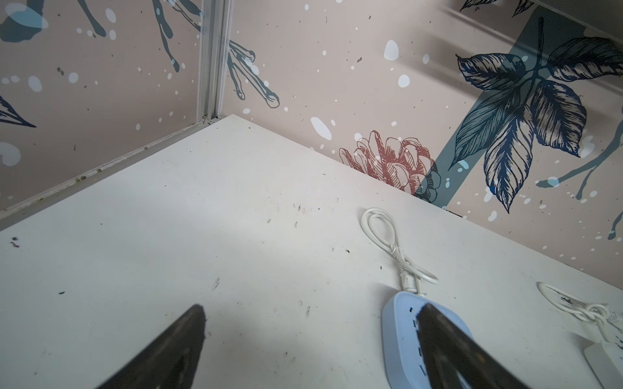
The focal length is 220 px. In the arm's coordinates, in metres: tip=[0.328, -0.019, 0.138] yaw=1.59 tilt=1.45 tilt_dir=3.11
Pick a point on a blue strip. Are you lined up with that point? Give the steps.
Blue strip: pixel (401, 336)
Going straight down, the gripper lands: below the image
Gap right in the image ≈ 0.132 m
Gap up in the image ≈ 0.051 m
Image right, in the arm's axes = (cos(yaw), sin(yaw)) = (cos(1.59), sin(1.59)) = (-0.019, 1.000)
Image up, in the arm's axes = (-sin(yaw), cos(yaw)) = (-1.000, -0.019)
Move = gap right × image right + gap up × image up = 0.132 × (-0.019, 1.000) + 0.051 × (-1.000, -0.019) = (-0.054, 0.131) m
Target = tip + move = (0.328, -0.019) + (-0.054, 0.131) = (0.274, 0.112) m
Length of the move = √((-0.054)² + 0.131²) = 0.142 m
Lined up (within 0.02 m)? 0.142 ≥ 0.02, so no
